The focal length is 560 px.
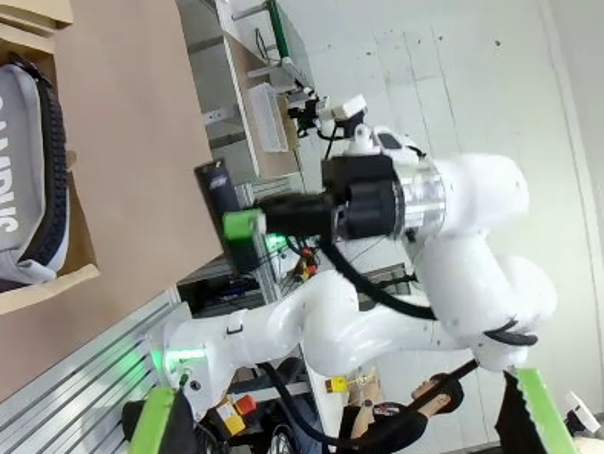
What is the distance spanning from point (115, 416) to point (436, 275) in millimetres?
577

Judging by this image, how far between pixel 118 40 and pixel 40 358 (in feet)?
1.85

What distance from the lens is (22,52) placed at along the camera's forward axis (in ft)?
1.56

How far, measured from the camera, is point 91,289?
0.65 m

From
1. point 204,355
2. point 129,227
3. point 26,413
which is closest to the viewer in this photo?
point 26,413

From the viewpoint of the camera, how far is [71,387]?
2.499 feet

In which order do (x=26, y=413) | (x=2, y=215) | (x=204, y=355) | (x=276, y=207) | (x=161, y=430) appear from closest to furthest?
(x=161, y=430) → (x=2, y=215) → (x=276, y=207) → (x=26, y=413) → (x=204, y=355)

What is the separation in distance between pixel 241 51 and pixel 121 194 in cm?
148.9

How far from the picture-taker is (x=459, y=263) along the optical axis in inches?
24.14

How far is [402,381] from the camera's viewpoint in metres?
3.58

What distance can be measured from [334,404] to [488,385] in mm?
1721

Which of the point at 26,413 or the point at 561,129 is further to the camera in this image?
the point at 561,129

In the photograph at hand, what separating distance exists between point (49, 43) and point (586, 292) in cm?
357.6

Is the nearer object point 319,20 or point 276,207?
point 276,207

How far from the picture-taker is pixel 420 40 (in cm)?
320.1

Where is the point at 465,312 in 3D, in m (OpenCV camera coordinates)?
(0.187, 0.097, 0.613)

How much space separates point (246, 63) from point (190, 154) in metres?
1.16

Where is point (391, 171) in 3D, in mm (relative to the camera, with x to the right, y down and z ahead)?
(92, -58, 566)

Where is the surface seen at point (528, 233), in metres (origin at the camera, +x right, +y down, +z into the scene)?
(1.421, 0.036, 3.304)

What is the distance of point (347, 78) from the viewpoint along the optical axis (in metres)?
3.30

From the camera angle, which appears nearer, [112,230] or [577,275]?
[112,230]

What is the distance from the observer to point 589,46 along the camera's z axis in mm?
2615

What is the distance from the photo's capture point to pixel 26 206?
40.6 centimetres
